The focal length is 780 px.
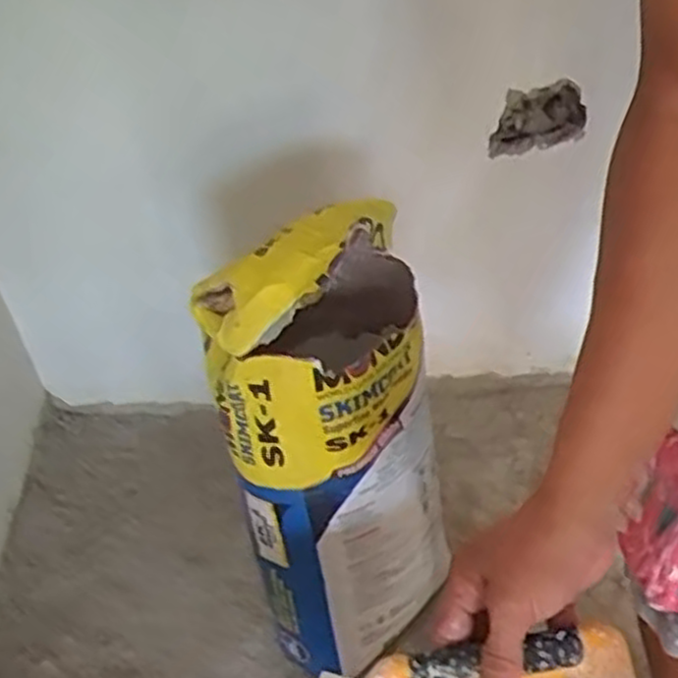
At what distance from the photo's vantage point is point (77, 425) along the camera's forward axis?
138.9 cm

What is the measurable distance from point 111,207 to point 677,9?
2.922 feet

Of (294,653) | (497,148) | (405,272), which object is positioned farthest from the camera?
(497,148)

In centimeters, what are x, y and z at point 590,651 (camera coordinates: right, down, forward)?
(14.0, 17.4, 43.9)

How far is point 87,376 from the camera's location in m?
1.324

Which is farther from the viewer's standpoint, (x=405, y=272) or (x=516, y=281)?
(x=516, y=281)

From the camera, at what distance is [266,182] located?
3.519 feet

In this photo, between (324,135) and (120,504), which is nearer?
(324,135)

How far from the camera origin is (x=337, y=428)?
77.7cm

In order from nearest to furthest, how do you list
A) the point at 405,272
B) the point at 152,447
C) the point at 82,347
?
the point at 405,272 < the point at 82,347 < the point at 152,447

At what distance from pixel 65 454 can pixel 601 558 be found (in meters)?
1.106

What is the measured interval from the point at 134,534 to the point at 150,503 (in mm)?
63

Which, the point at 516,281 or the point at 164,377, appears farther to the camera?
the point at 164,377

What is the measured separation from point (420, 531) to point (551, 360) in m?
0.634

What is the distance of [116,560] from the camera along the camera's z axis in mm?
1233

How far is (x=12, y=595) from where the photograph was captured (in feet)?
3.779

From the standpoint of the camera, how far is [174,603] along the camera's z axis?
1.127 metres

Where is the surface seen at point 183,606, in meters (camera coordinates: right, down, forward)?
(-0.224, 0.384, 1.123)

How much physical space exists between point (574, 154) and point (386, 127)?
275 mm

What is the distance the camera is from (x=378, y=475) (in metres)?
0.843

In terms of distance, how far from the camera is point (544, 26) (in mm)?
1078

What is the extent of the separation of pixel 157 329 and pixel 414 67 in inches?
26.33

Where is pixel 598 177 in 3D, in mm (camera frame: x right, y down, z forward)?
(372, -232, 1120)
